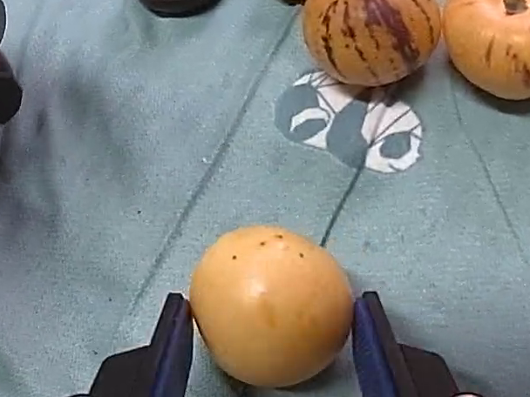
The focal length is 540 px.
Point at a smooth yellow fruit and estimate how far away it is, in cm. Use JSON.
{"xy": [271, 318], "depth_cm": 10.6}
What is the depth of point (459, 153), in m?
0.151
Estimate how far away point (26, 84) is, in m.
0.204
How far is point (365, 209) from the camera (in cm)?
15.0
